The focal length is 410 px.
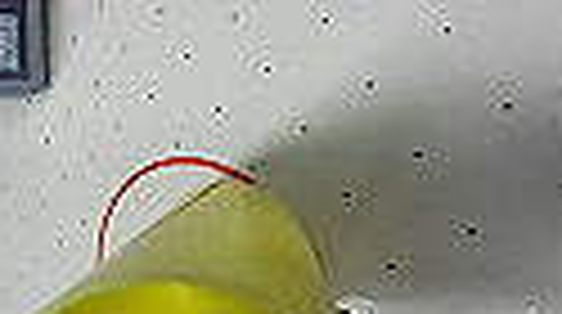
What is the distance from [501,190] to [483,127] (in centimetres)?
1.7

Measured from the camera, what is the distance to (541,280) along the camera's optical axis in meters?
0.112

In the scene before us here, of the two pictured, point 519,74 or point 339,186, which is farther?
point 339,186

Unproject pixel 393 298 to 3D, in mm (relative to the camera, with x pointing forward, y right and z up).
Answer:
(132, 35, -44)

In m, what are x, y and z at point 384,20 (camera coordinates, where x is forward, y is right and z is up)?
(0.122, 0.031, 0.041)

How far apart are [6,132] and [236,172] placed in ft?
0.541

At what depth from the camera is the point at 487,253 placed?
0.385 ft

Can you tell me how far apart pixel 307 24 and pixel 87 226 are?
151 mm

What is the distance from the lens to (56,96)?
0.664 ft

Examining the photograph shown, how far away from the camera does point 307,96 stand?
0.447 feet

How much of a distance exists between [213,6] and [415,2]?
0.073 meters

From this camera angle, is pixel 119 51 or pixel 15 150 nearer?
pixel 119 51

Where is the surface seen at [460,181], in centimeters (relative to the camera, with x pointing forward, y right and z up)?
(11.8, 5.0, -0.7)

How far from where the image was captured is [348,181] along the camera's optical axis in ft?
0.438

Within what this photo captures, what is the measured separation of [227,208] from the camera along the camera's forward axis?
0.422ft

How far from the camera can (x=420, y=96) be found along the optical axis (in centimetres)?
12.0

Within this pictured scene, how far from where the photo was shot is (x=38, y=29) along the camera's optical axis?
190 mm

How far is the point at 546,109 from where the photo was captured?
0.106 metres

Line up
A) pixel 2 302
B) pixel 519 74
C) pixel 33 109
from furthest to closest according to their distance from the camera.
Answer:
pixel 2 302
pixel 33 109
pixel 519 74

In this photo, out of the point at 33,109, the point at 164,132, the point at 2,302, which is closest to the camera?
the point at 164,132

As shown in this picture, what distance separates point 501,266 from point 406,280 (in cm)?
2.6

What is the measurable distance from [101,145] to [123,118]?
0.022 m

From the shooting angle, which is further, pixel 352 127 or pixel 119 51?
pixel 119 51
